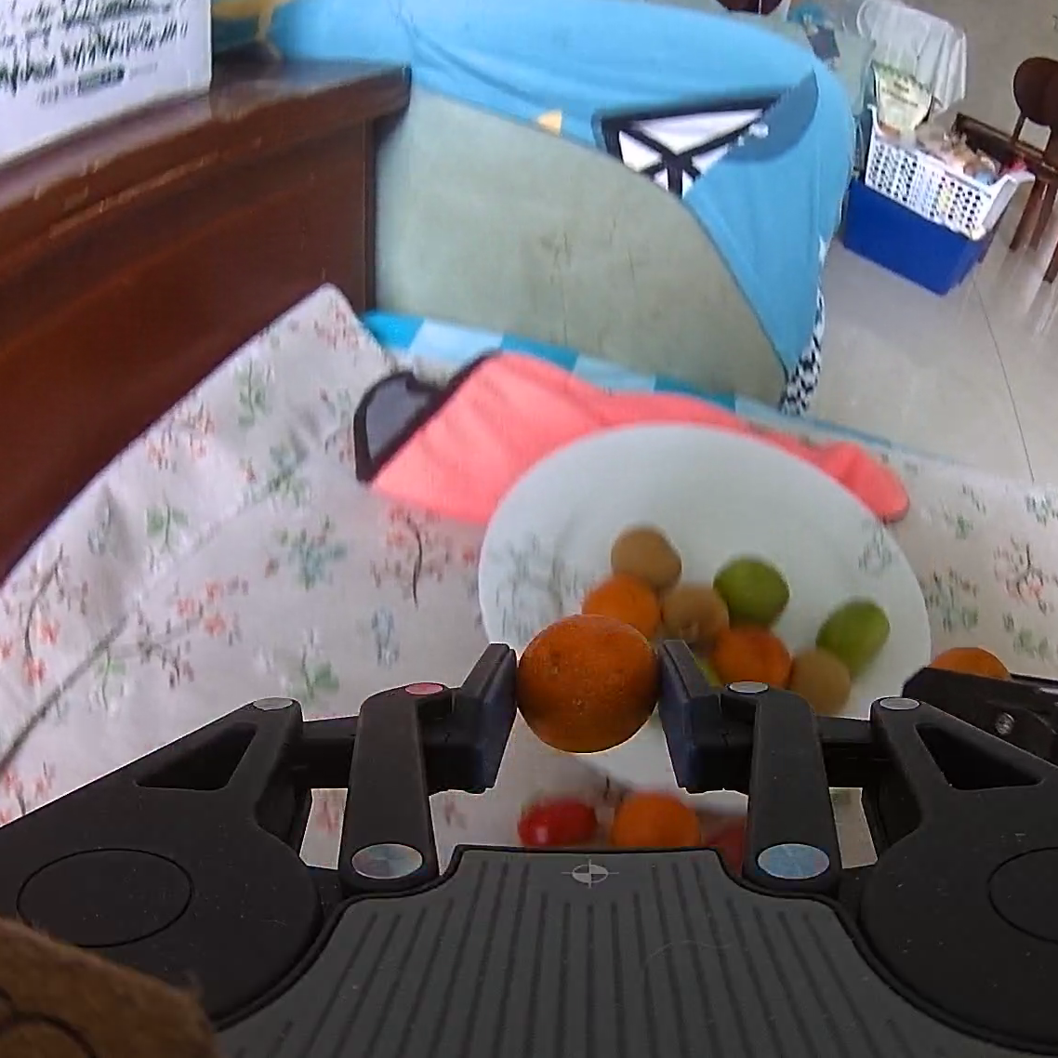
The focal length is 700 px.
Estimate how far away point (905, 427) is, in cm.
109.5
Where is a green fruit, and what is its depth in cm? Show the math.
Pixel: (754, 589)
Opposite edges: (726, 605), (783, 577)
Size in the image = √((783 - 726)² + (605 - 577)²) = 64 px
Real size ≈ 2.7 cm
Distance from the camera = focal length · real size / size in the image = 700 · 2.7 / 64 = 29.5 cm
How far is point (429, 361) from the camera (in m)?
0.441
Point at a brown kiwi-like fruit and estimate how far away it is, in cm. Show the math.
Pixel: (640, 552)
Opposite edges: (614, 541), (681, 571)
Size in the image = √((681 - 614)² + (571 - 541)²) = 73 px
Real size ≈ 3.1 cm
Distance from the camera = focal length · real size / size in the image = 700 · 3.1 / 73 = 29.7 cm
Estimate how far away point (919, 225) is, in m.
1.534
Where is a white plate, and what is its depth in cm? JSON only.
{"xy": [728, 497], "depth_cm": 34.5}
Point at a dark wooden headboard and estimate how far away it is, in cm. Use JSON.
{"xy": [46, 309], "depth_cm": 21.7}
